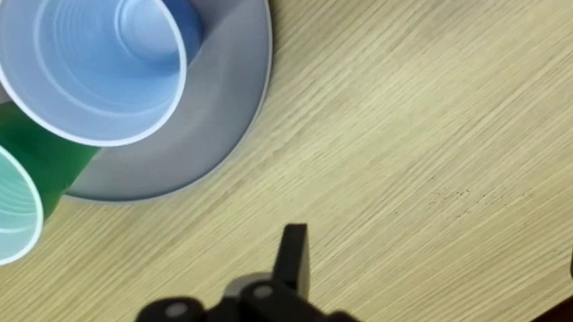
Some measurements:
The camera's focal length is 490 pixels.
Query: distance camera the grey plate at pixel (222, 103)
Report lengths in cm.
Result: 38.8 centimeters
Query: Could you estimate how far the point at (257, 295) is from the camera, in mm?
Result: 114 millimeters
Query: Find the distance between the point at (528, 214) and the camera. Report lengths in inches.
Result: 15.4 inches
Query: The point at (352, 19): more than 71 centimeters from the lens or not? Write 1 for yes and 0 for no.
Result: 0
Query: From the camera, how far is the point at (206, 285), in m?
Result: 0.462 meters
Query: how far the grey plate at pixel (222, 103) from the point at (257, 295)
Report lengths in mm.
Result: 287 millimeters
